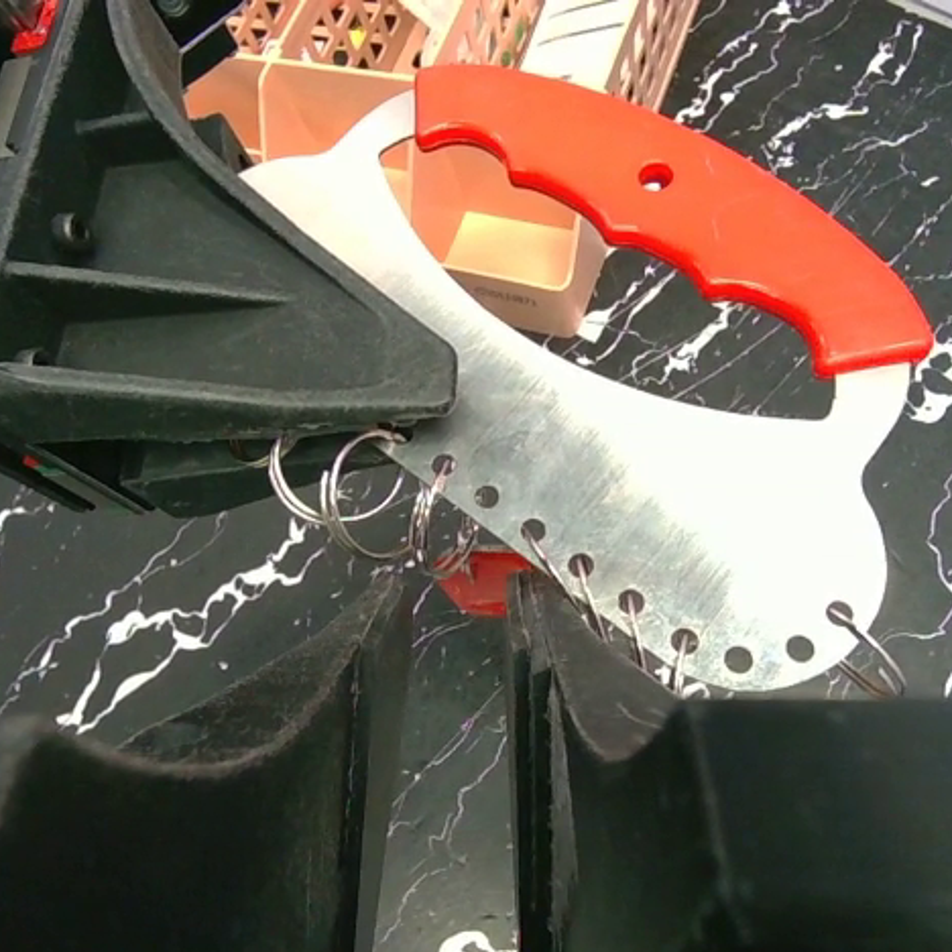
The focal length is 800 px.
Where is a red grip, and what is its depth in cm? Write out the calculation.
Pixel: (735, 228)
Edge pixels: (434, 68), (929, 350)
Size in pixels = √((929 - 434)² + (350 - 68)²) = 570 px
True size ≈ 11.2 cm
Distance = focal length × true size / size in pixels = 800 × 11.2 / 570 = 15.7 cm
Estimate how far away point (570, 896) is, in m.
0.062
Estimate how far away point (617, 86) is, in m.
0.356
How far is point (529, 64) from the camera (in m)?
0.421
